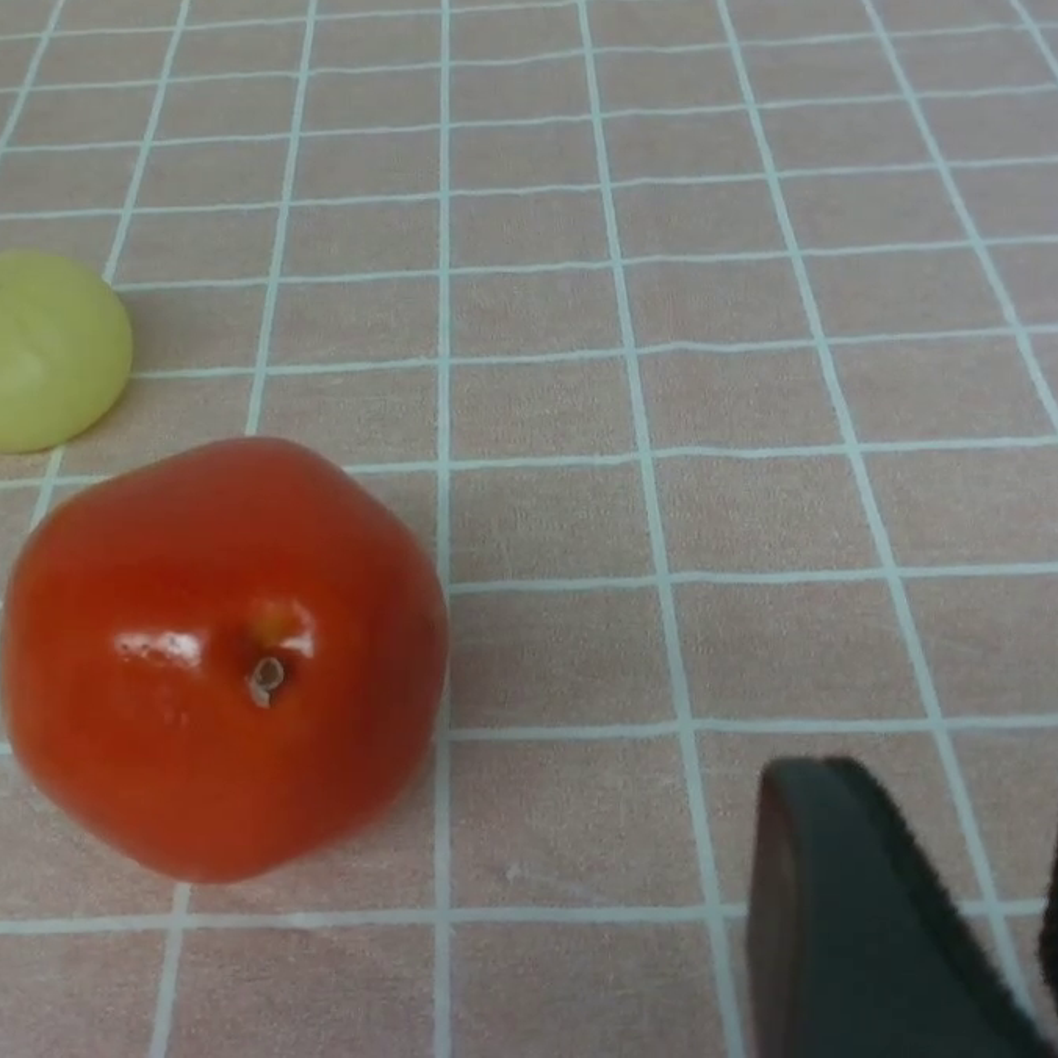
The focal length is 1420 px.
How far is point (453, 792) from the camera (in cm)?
27.9
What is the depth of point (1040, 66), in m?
0.451
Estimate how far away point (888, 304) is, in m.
0.375
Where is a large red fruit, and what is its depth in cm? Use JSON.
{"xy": [221, 669], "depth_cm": 21.7}
